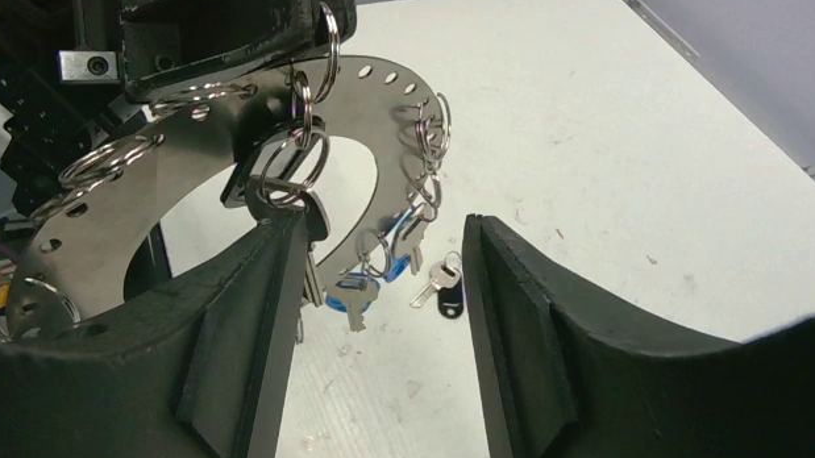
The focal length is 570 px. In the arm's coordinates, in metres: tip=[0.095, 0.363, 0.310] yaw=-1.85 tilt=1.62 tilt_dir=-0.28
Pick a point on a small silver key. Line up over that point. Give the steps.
Small silver key: at (443, 274)
Going straight down, the gripper lands: below the picture
Offset right in the picture ~ 0.093 m
Offset up in the picture ~ 0.174 m
Picture right, in the arm's axes = (cos(yaw), sin(yaw)) = (cos(-1.85), sin(-1.85)) = (-0.276, -0.961)
Picture up, in the arm's axes = (-sin(yaw), cos(yaw)) = (0.961, -0.276)
Move = offset right * picture right + offset up * picture up = 0.093 * (-0.276, -0.961) + 0.174 * (0.961, -0.276) = (0.142, -0.137) m
New position = tip + move = (0.095, 0.363) + (0.142, -0.137) = (0.237, 0.226) m
Distance to move = sqrt(0.142**2 + (-0.137)**2) = 0.197 m
Lined up before the move (within 0.02 m)? 0.197 >= 0.02, so no
